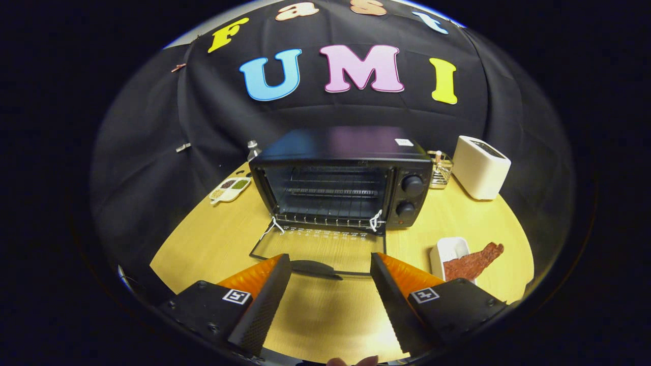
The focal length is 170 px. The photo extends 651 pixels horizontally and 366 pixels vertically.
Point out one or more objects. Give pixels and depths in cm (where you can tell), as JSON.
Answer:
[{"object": "round wooden table", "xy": [213, 244], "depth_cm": 35.4}, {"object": "small bottle", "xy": [253, 150], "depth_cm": 44.7}, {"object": "small white dish", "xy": [450, 253], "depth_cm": 23.7}, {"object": "small wire rack", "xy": [440, 169]}, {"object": "white pop-up toaster", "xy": [480, 166]}, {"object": "black toaster oven", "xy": [345, 175]}]

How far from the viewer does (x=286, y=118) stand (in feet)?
2.362

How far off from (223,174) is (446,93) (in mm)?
1354

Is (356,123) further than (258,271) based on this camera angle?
Yes

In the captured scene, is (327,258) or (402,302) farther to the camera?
(327,258)

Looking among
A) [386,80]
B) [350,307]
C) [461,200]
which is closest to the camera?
[350,307]

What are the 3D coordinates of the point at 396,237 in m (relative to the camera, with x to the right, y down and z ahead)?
(0.144, 0.119, 0.332)

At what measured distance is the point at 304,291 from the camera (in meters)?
0.249

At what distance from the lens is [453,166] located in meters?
0.504

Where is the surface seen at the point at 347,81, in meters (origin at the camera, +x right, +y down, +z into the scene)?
(0.074, -0.539, 0.574)

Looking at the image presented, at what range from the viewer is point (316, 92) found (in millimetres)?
625

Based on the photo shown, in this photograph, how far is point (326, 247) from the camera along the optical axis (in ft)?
1.089

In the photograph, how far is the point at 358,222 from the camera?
33.3cm

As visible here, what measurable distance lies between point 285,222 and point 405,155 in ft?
1.002

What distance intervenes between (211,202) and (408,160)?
2.024 ft

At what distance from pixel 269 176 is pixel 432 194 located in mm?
447

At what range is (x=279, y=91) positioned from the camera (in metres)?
0.625

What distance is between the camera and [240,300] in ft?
0.188
